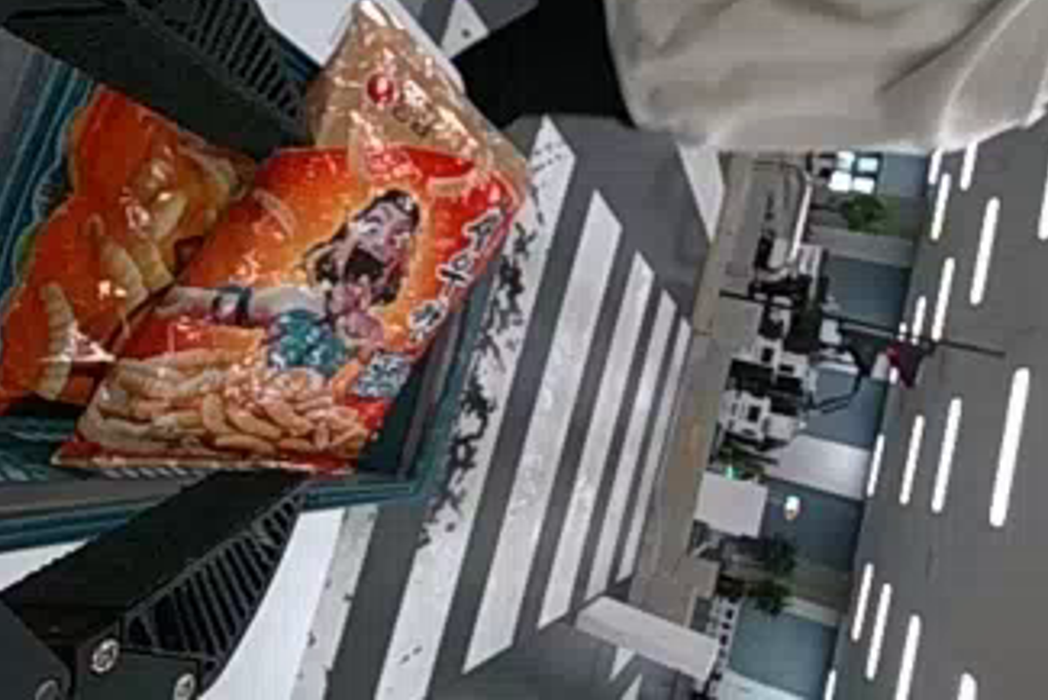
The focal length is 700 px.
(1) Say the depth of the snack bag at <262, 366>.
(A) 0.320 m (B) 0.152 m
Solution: A
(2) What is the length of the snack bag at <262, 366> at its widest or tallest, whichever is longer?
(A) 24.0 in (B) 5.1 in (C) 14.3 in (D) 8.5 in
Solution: D
